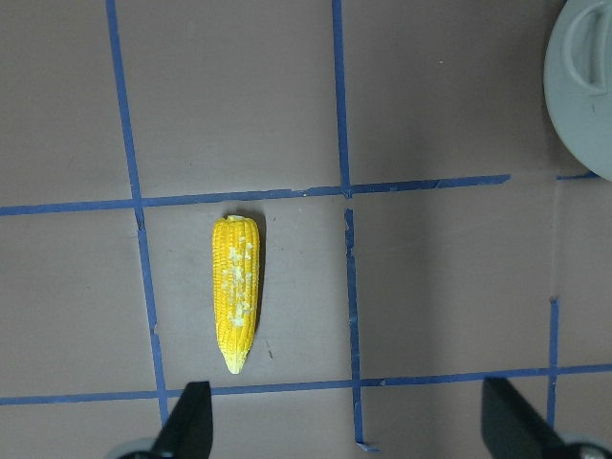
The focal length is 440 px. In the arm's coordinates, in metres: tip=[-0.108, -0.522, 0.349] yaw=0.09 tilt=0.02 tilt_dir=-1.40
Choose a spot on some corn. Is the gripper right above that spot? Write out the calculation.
Corn: pixel (234, 233)
Going straight down, the gripper lands at: (321, 240)
Offset right in the image: about -0.092 m
Offset up in the image: about 0.015 m
Image right, in the arm's axes = (cos(yaw), sin(yaw)) = (cos(0.09), sin(0.09)) = (0.996, 0.090)
Image up, in the arm's axes = (-sin(yaw), cos(yaw)) = (-0.090, 0.996)
Move = offset right * image right + offset up * image up = -0.092 * (0.996, 0.090) + 0.015 * (-0.090, 0.996) = (-0.093, 0.007) m
Goal = tip + move = (-0.108, -0.522) + (-0.093, 0.007) = (-0.201, -0.515) m
Length of the move = sqrt((-0.093)^2 + 0.007^2) = 0.093 m
Lined up (within 0.02 m)? 0.093 >= 0.02, so no
